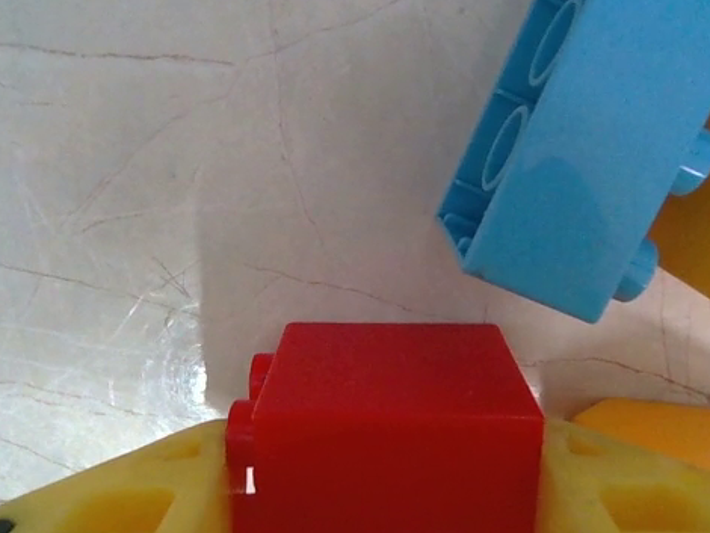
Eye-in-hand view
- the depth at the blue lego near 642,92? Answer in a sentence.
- The blue lego near 642,92 is at a depth of 64 millimeters.
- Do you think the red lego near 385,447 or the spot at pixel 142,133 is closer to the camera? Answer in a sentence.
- Between the red lego near 385,447 and the spot at pixel 142,133, the lens is nearest to the red lego near 385,447.
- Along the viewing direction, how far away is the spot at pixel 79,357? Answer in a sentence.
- The camera is separated from the spot at pixel 79,357 by 111 millimeters.
